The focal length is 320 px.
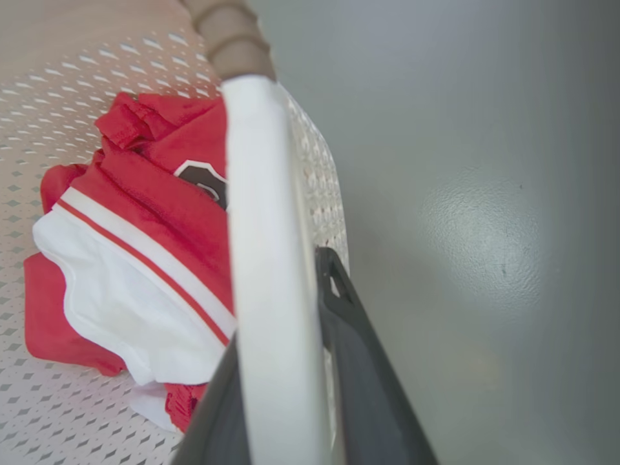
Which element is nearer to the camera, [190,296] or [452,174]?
[190,296]

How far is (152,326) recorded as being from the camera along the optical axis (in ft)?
0.499

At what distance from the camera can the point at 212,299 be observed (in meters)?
0.147

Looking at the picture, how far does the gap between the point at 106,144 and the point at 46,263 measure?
0.318ft

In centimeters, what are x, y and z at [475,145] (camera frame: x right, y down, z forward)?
(9.7, -5.1, 18.9)

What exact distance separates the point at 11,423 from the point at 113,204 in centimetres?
16.6

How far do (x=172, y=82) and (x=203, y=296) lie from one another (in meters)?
0.107

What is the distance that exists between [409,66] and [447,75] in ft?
0.076

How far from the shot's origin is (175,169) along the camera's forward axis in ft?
0.544

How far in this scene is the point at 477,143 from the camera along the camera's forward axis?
18.9 cm

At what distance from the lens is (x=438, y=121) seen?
0.192m

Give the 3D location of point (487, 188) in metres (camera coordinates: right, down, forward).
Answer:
(0.105, -0.026, 0.190)

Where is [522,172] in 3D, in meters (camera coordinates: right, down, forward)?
(0.124, -0.035, 0.188)

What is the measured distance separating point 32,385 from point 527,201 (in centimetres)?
35.0

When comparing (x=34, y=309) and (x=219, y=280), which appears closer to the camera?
(x=219, y=280)

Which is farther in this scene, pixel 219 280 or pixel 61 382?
pixel 61 382

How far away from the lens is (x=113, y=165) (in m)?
0.166

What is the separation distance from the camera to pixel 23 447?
172 millimetres

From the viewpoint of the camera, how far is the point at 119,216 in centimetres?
15.9

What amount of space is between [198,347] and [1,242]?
17.5 cm

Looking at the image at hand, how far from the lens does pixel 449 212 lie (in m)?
0.197
